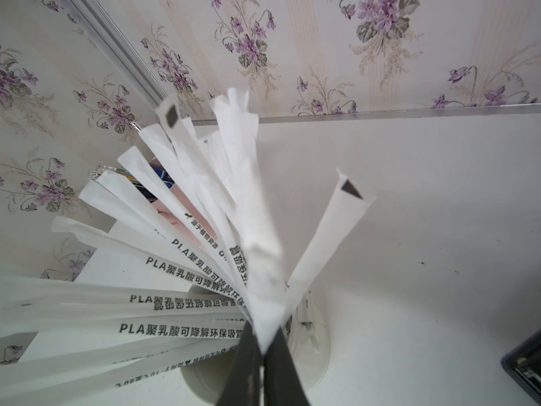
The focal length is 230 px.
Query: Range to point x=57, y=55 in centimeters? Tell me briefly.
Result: 42.9 cm.
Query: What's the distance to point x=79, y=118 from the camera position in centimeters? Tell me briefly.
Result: 47.4 cm from the camera.
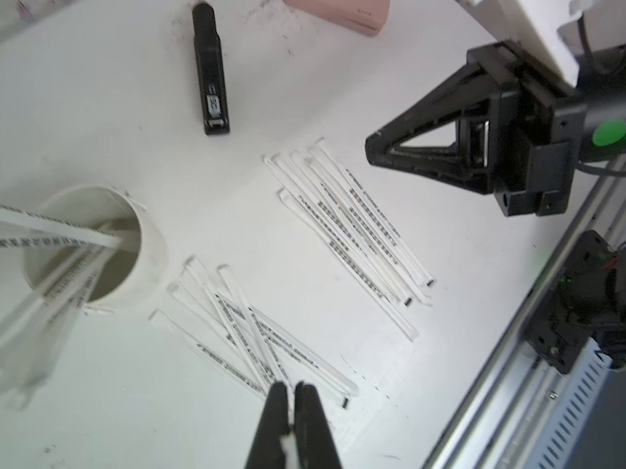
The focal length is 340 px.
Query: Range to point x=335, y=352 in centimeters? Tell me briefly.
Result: 41.0 cm.
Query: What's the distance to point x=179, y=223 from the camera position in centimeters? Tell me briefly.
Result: 40.1 cm from the camera.
